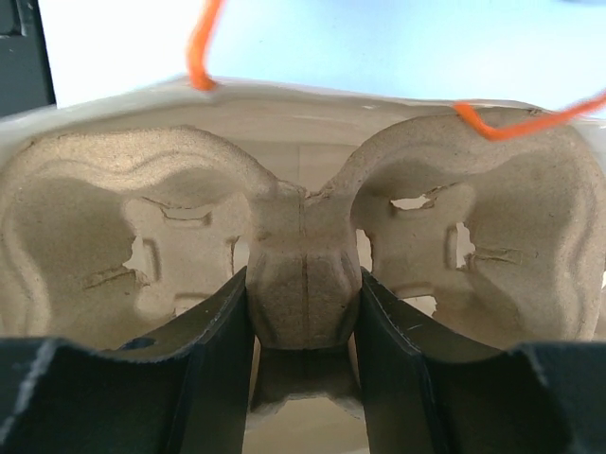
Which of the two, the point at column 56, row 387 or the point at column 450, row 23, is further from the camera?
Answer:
the point at column 450, row 23
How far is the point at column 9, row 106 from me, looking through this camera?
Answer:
about 30.3 cm
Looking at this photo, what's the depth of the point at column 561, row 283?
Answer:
about 14.0 cm
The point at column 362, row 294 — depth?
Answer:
about 11.4 cm
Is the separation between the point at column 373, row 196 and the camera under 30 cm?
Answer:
yes
